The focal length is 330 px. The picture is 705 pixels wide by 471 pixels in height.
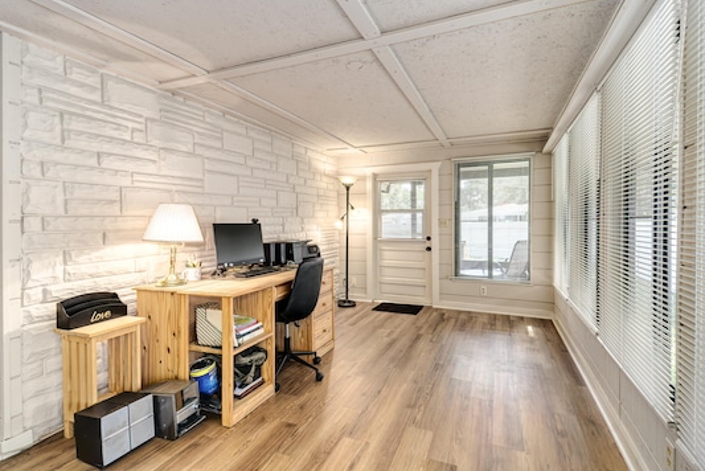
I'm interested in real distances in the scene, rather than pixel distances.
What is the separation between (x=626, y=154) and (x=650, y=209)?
0.45 m

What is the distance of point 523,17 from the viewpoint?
160 centimetres

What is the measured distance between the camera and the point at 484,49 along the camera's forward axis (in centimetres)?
190

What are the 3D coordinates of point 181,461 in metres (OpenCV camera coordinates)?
(-0.90, 1.19, 1.84)

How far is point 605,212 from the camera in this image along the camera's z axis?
2083 millimetres

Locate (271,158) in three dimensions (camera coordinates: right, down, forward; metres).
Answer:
(-0.90, -0.88, 3.73)

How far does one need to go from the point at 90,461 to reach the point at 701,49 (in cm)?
321

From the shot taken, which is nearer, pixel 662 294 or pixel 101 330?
pixel 662 294

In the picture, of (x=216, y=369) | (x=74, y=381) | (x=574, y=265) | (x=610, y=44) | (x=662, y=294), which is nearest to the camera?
(x=662, y=294)

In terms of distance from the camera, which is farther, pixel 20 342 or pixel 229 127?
pixel 229 127

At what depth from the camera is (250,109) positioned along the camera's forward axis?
3.01 metres

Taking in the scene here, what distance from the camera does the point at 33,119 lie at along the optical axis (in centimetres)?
195

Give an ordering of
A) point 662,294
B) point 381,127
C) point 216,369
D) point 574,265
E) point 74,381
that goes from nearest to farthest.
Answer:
point 662,294, point 74,381, point 216,369, point 574,265, point 381,127

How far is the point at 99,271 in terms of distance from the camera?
2267mm

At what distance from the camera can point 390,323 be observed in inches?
160

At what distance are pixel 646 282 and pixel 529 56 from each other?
1469 millimetres

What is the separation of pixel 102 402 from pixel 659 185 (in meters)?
3.04

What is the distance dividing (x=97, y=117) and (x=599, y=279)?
11.7 ft

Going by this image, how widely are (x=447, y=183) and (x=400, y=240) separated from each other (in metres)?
1.11

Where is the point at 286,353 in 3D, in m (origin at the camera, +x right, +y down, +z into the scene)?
(-0.54, 0.99, 2.82)

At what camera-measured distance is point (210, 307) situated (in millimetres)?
2384

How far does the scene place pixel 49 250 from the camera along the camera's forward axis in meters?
2.04

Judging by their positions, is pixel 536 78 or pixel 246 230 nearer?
pixel 536 78
